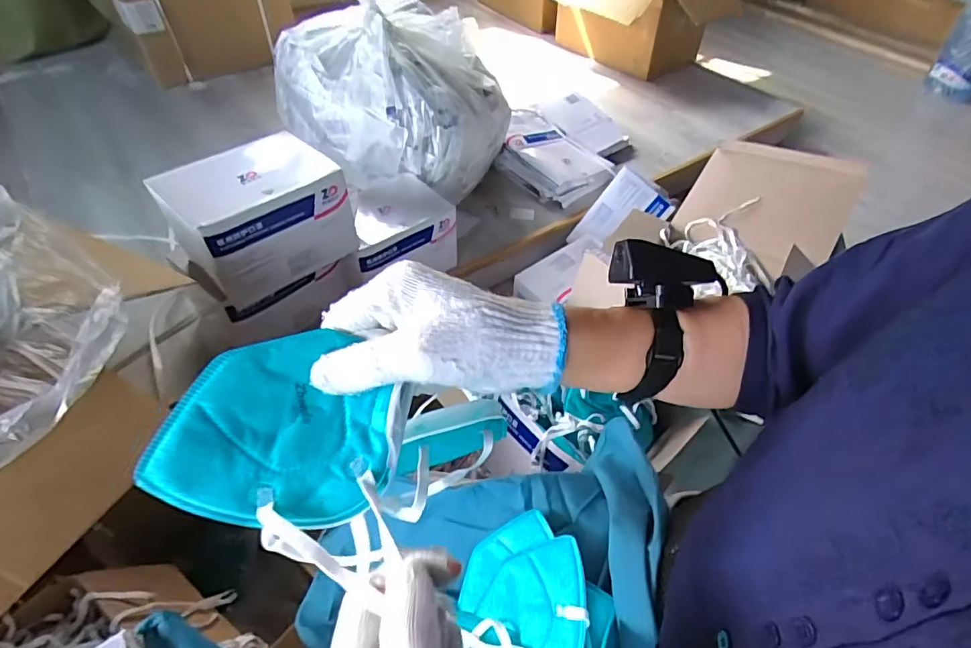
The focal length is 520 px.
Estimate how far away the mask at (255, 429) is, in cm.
27.9
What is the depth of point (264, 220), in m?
0.863
